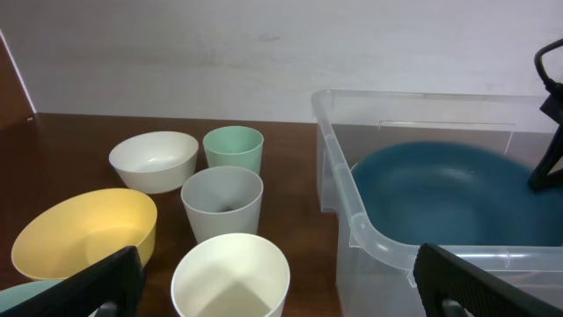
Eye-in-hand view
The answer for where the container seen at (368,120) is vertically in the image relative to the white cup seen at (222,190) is up.
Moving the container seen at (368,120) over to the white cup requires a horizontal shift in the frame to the left.
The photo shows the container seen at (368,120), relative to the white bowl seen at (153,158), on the right.
